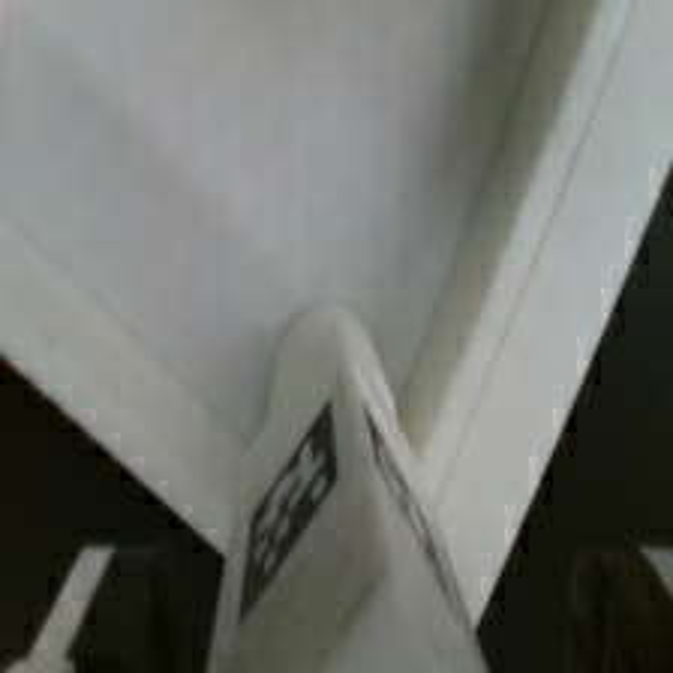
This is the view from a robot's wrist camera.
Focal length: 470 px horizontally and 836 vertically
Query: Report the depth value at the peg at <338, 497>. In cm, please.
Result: 6.6 centimeters
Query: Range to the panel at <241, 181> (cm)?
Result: 13.0 centimeters
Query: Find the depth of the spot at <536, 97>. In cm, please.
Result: 12.1 centimeters
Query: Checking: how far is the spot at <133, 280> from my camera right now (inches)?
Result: 5.2 inches
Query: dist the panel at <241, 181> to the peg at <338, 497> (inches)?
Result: 3.1 inches
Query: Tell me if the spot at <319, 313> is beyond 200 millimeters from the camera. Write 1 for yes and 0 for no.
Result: 0
